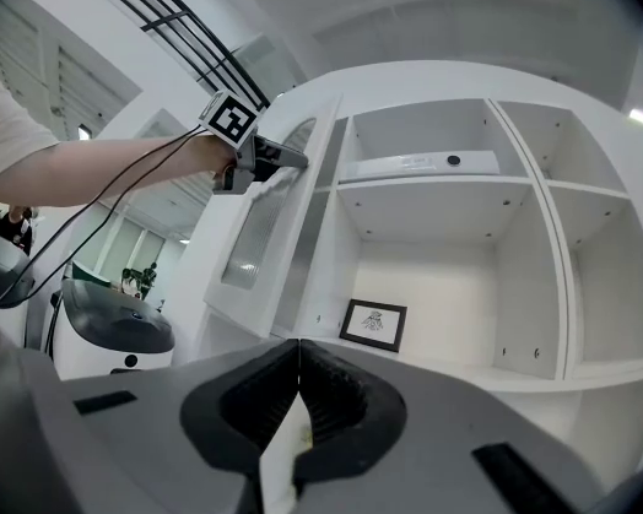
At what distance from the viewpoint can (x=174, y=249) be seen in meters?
5.16

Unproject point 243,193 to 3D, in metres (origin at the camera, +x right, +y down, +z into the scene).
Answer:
(-0.136, -0.112, 0.297)

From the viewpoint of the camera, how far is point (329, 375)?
0.08 meters

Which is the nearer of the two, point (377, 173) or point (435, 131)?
point (377, 173)

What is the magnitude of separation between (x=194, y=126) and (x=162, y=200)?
8.830 feet

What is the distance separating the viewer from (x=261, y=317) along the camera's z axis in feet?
0.84

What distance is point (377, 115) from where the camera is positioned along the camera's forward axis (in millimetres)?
466

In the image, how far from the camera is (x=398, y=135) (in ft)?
1.67

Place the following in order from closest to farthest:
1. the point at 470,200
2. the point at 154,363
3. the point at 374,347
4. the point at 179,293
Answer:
the point at 470,200 < the point at 374,347 < the point at 154,363 < the point at 179,293

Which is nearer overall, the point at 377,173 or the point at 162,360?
the point at 377,173

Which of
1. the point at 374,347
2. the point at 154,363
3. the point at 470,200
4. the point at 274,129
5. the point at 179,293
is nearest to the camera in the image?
the point at 470,200

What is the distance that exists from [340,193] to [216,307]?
373 millimetres

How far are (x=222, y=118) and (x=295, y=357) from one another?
29.6 cm

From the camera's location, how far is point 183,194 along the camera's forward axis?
8.087 feet

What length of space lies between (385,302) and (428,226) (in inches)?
8.71

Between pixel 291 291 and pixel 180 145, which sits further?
pixel 291 291

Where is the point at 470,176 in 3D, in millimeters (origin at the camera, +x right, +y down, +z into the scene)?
(271, -141, 271)

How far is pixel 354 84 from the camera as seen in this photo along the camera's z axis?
3.764 feet

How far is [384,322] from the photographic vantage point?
447 millimetres

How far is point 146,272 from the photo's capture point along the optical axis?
4290 millimetres

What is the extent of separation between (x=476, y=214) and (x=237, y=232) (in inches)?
22.40

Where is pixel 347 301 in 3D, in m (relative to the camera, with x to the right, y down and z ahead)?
(0.071, 0.119, 0.494)

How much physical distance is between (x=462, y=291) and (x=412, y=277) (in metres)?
0.13
